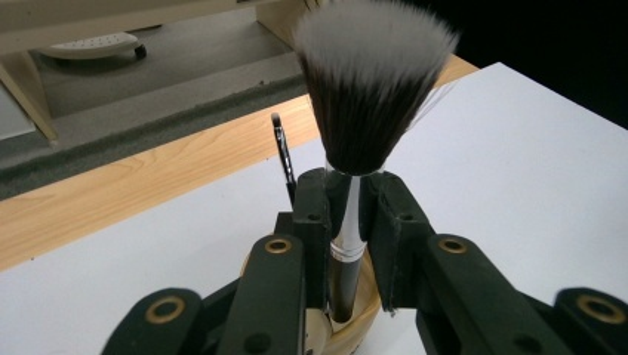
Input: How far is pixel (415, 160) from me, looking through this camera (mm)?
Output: That's 334 mm.
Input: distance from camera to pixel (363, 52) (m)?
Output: That's 0.065 m.
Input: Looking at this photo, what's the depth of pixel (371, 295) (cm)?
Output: It's roughly 16.2 cm from the lens.
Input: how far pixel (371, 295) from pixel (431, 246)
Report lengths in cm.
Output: That's roughly 10.2 cm.
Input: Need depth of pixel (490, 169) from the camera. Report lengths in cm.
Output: I'd estimate 33.2 cm.
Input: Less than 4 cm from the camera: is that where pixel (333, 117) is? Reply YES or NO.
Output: NO
